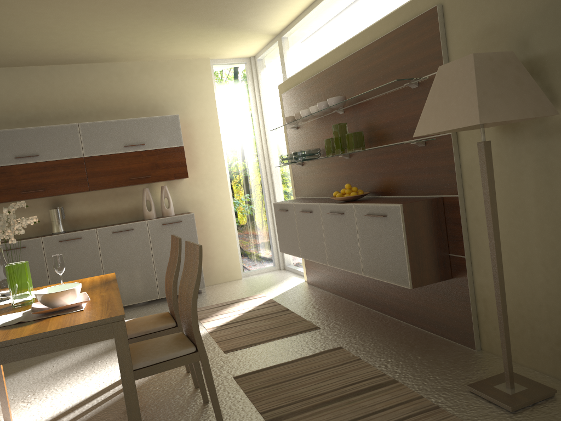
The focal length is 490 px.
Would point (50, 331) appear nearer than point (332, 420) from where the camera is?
Yes

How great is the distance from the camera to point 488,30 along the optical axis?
2.77 m

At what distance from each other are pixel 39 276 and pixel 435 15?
481cm

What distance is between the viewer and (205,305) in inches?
216

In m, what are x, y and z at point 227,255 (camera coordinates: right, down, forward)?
(-0.71, 0.61, 6.57)

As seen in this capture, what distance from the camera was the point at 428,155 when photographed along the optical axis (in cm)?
337

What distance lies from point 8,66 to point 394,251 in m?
4.88

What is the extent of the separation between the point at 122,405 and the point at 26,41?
3721mm

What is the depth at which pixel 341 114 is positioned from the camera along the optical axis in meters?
4.42

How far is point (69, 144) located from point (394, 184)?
3755mm

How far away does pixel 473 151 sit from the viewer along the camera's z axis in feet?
9.92

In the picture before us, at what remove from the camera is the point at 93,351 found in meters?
4.38

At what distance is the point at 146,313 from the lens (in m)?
5.47

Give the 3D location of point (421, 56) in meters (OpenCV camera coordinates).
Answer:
(0.95, -1.04, 3.27)

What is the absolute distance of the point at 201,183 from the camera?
642 cm

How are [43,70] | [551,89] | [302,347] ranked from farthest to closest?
[43,70] → [302,347] → [551,89]

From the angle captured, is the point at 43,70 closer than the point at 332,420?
No

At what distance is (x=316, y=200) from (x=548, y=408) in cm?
272

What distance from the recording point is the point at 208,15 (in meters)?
4.81

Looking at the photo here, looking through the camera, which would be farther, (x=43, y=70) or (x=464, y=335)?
(x=43, y=70)

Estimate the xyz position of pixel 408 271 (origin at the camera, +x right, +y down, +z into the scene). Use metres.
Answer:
(0.85, 0.40, 3.21)

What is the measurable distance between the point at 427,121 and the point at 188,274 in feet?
5.18

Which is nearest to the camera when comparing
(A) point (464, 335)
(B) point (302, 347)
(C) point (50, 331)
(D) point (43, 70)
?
(C) point (50, 331)
